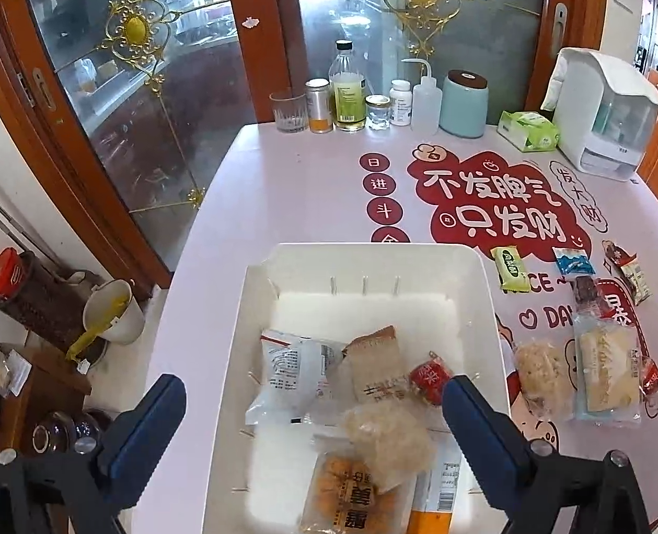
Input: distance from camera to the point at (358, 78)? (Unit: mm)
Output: Maybe 564 millimeters.
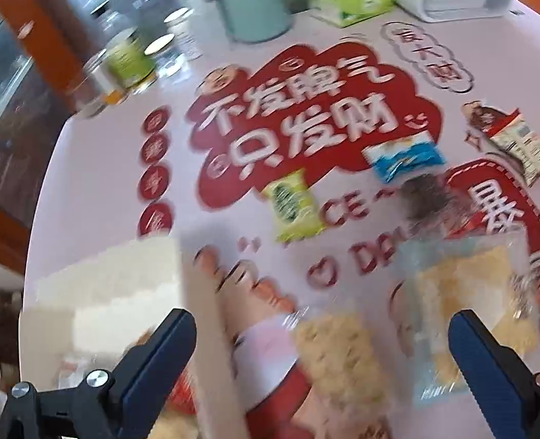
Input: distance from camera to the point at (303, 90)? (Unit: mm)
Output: Maybe 416 millimeters.
